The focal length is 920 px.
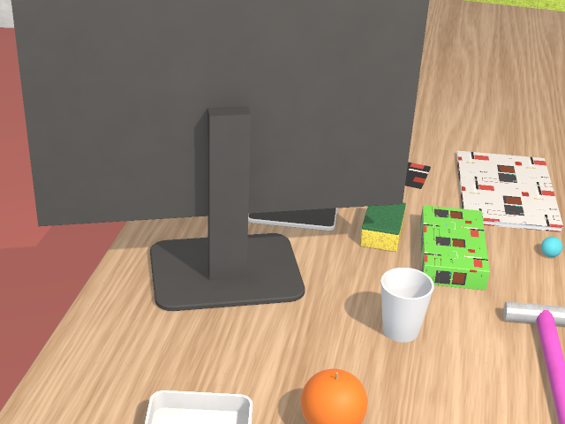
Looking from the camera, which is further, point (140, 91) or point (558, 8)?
point (558, 8)

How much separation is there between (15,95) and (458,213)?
2618 mm

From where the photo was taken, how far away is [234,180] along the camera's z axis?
1.276m

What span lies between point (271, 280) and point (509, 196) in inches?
19.32

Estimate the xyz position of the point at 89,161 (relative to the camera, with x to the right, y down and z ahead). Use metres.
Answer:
(-0.262, -0.069, 1.250)

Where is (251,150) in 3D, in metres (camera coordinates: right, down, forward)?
(-0.044, -0.086, 1.286)

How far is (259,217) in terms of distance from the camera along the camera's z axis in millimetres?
1514

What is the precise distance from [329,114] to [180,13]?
9.97 inches

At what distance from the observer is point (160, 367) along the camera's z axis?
1213mm

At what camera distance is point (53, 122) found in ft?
3.971

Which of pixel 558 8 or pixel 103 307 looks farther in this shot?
pixel 558 8

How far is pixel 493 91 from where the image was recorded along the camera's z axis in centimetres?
199.2

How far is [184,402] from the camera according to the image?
1.142m

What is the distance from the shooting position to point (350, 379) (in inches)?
43.44

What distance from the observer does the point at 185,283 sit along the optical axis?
4.442 ft

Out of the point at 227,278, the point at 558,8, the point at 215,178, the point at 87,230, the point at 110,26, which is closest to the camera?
the point at 110,26

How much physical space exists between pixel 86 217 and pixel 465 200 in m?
0.659
